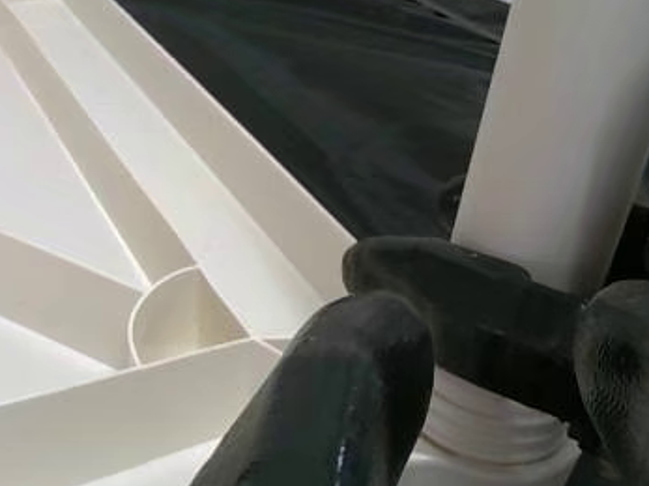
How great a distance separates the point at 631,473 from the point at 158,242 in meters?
0.184

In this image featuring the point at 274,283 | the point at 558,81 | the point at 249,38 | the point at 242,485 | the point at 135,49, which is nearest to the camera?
the point at 242,485

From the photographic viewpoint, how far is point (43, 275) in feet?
0.689

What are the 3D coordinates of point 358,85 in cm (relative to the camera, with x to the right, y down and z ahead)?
(2.0, -9.2, 45.1)

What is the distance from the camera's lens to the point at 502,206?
0.510ft

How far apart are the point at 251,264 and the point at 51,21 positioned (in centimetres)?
23.0

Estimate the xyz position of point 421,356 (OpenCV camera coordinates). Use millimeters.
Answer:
(12, 13, 90)

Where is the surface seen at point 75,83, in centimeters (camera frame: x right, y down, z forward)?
(-10.1, -6.5, 33.5)

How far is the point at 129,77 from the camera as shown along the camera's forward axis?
0.351m

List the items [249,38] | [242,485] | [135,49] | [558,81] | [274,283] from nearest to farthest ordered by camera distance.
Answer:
[242,485]
[558,81]
[274,283]
[135,49]
[249,38]

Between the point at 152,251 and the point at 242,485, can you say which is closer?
the point at 242,485

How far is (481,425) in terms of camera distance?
0.162 meters

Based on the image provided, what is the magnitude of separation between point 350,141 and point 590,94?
0.248m

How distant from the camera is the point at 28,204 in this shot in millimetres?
266

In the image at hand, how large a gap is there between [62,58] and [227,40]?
154 mm

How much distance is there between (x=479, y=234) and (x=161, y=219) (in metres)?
0.113

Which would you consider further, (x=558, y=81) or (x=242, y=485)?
(x=558, y=81)

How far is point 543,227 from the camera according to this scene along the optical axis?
0.152 m

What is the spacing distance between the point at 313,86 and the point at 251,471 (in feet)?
1.289

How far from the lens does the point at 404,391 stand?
0.274 feet

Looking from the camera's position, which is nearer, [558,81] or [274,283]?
[558,81]

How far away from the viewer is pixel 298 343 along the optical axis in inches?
3.21

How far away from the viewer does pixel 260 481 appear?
2.44 inches
